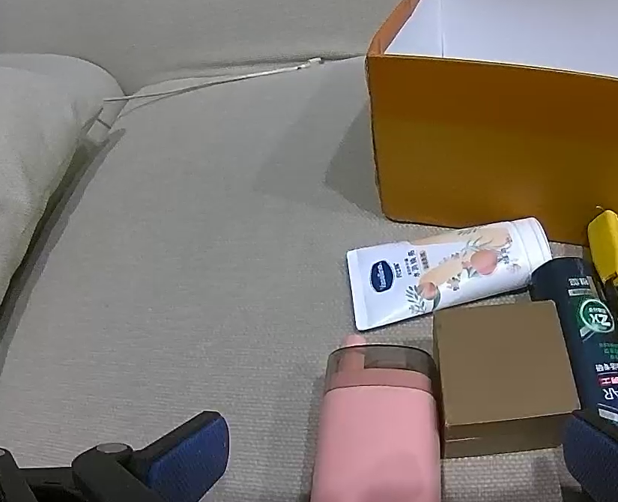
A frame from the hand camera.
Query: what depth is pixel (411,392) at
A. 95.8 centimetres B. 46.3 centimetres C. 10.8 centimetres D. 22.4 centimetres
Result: D.
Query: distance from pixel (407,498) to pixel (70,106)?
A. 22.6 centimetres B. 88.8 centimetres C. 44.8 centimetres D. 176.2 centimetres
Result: C.
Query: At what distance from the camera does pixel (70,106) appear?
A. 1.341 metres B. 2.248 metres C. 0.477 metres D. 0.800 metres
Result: C.
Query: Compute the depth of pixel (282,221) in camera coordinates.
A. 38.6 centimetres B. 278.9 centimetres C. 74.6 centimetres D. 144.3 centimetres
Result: A.
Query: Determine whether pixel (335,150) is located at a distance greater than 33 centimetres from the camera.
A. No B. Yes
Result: B.
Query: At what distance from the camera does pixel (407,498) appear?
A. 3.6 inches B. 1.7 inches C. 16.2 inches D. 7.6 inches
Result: D.
